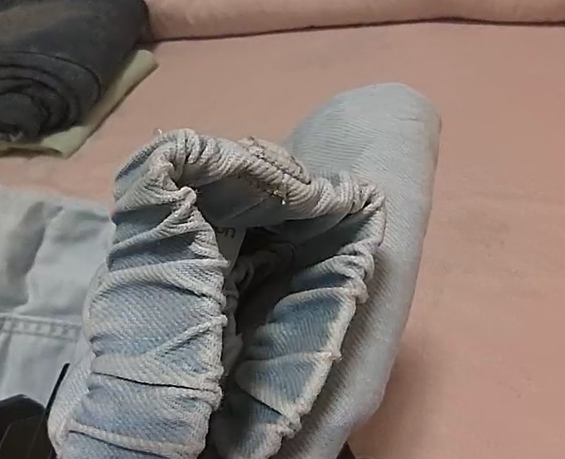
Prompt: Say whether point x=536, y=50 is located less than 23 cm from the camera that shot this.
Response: no

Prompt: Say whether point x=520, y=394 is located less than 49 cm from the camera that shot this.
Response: yes

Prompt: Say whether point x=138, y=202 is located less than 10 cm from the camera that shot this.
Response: yes

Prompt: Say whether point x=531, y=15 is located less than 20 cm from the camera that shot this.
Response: no

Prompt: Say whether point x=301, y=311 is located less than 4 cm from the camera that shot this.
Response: no

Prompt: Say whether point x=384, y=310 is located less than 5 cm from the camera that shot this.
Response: no

